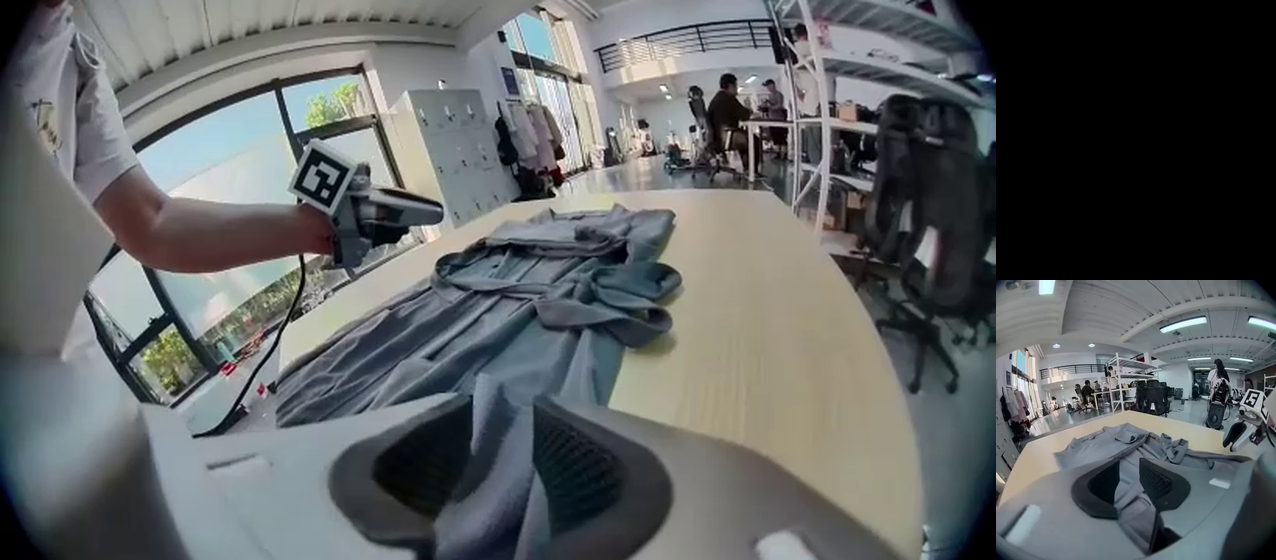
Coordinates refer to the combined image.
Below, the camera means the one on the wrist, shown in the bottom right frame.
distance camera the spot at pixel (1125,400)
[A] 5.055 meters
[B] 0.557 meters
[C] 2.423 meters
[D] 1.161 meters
C
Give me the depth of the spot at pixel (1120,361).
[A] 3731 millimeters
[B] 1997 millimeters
B
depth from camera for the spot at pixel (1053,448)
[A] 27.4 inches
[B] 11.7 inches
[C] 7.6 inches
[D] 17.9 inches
B
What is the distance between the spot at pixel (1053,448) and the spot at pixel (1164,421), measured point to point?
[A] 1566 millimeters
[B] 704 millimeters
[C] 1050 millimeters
B
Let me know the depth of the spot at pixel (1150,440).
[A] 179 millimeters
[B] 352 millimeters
B
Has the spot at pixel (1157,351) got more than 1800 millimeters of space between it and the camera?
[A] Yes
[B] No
A
